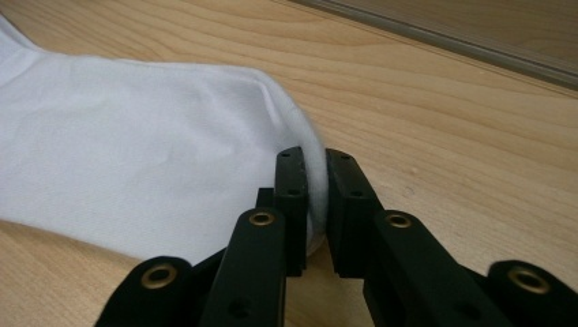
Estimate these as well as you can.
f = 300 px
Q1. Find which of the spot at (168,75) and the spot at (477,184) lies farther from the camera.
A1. spot at (168,75)

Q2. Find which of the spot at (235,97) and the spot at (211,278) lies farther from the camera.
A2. spot at (235,97)

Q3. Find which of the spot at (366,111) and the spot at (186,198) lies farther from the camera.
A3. spot at (366,111)

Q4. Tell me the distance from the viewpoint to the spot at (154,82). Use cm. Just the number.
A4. 13.7

